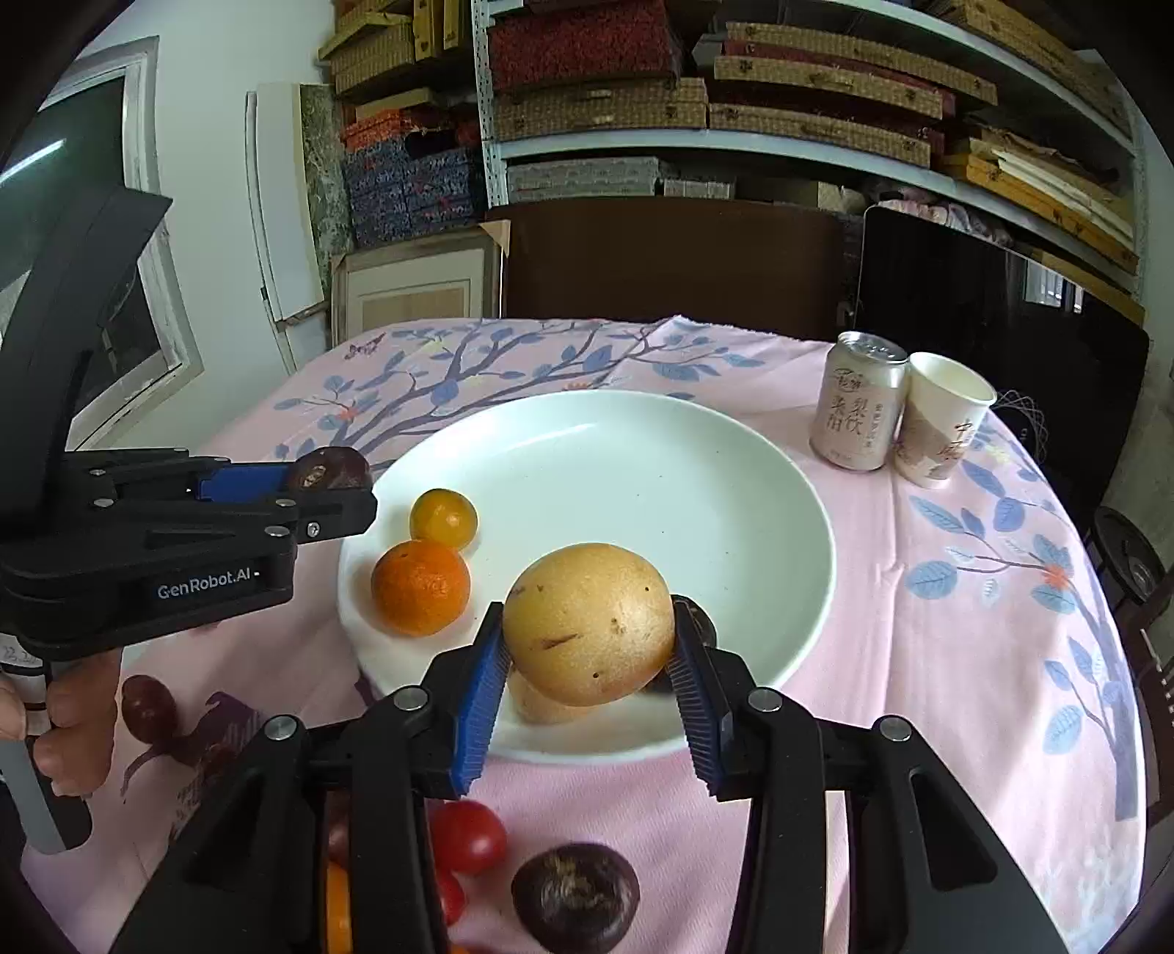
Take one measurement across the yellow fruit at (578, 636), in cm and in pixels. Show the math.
Real span ≈ 4.0 cm
Endpoints: (505, 643), (674, 628)
Span in the image = √((674 - 505)² + (643 - 628)²) = 170 px
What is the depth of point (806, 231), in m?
0.794
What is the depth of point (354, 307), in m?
1.199
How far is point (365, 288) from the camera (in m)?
1.162
